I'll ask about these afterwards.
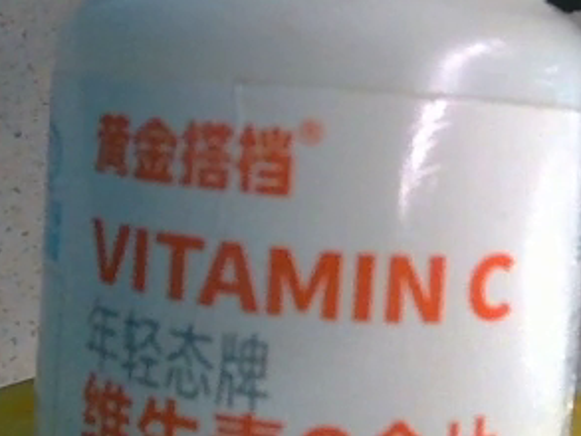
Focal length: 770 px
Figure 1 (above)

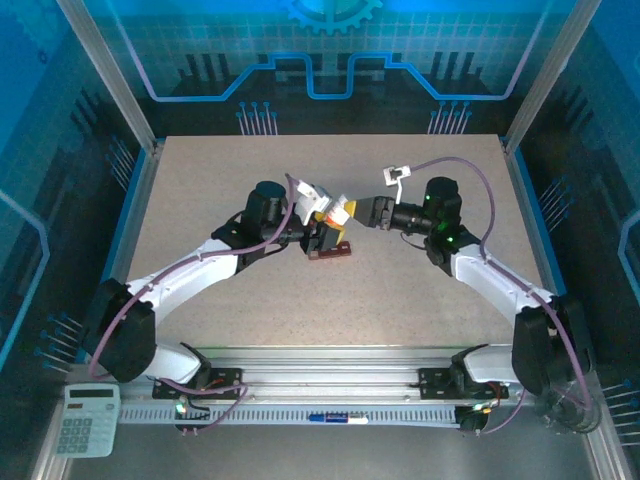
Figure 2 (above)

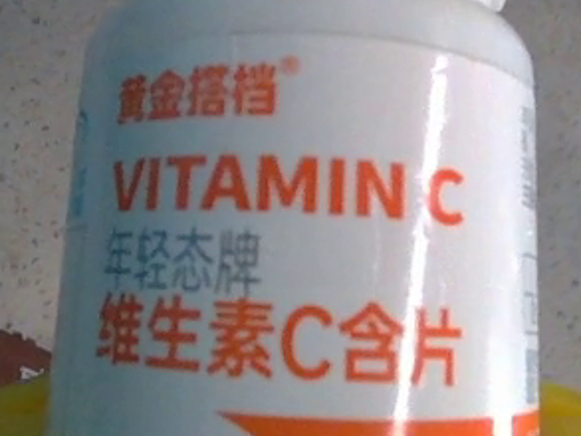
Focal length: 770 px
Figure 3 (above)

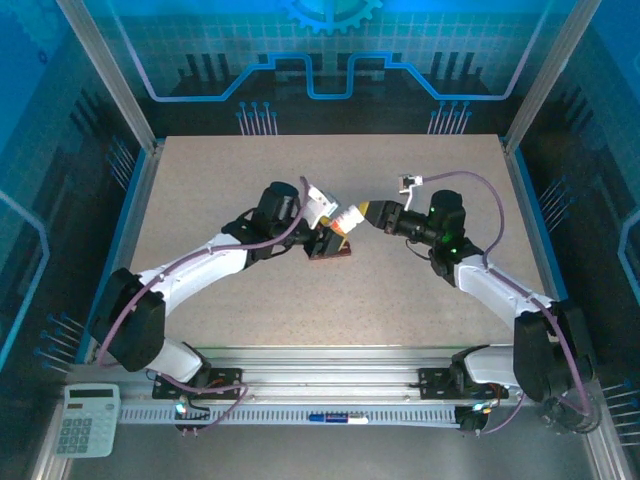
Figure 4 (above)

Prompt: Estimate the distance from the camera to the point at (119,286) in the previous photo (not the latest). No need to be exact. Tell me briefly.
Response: It's 60 millimeters away.

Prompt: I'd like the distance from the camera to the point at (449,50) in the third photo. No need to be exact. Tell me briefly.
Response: Around 61 millimeters.

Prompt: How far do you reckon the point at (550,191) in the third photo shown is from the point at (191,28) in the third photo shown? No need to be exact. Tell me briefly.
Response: I'd say 331 millimeters.

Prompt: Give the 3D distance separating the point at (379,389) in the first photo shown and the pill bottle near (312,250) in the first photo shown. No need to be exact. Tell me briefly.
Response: Close to 9 millimeters.

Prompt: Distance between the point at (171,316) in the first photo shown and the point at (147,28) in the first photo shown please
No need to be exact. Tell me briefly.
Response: Around 17 millimeters.

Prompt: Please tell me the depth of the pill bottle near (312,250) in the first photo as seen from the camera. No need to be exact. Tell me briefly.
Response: 45 millimeters from the camera.

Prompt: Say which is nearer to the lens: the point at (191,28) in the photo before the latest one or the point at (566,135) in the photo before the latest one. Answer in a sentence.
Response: The point at (191,28) in the photo before the latest one is the nearer one.

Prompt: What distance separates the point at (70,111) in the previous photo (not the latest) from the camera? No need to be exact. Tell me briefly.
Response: Roughly 313 millimeters.

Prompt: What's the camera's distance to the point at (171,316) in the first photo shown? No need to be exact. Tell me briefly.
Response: Close to 47 millimeters.

